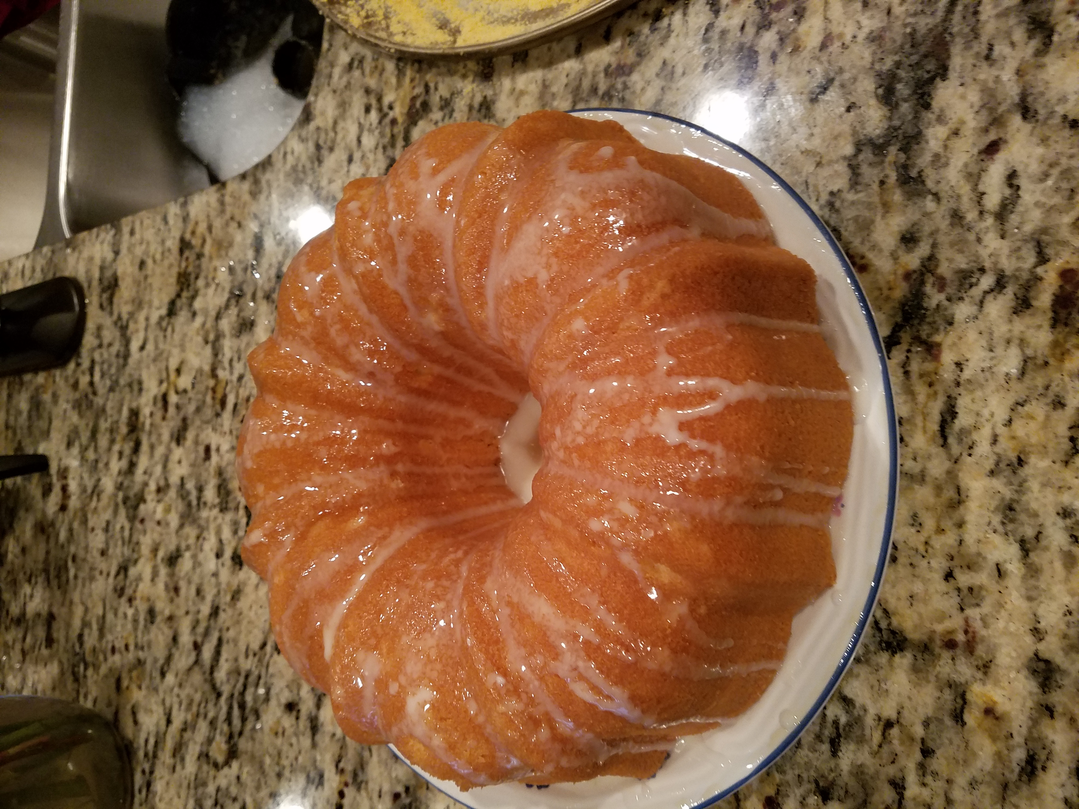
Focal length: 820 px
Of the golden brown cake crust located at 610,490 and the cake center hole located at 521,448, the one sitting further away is the cake center hole.
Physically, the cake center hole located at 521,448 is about 4.5 cm in length.
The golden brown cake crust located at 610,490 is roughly 22.9 cm across.
